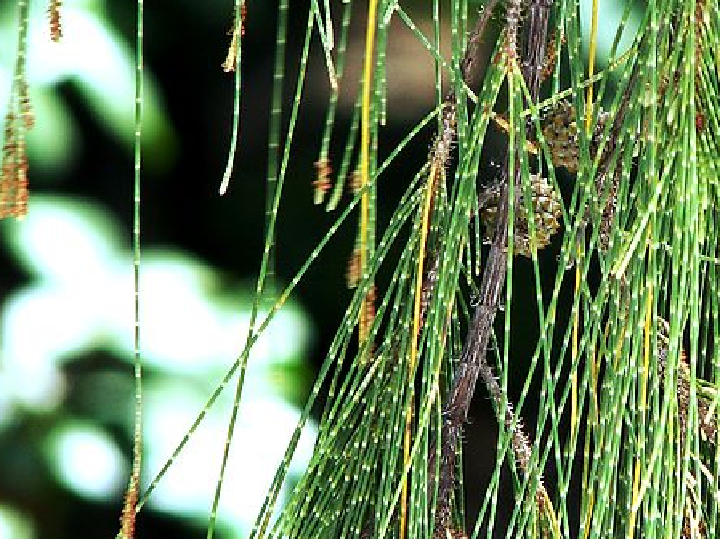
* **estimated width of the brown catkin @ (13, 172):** 0.6 cm
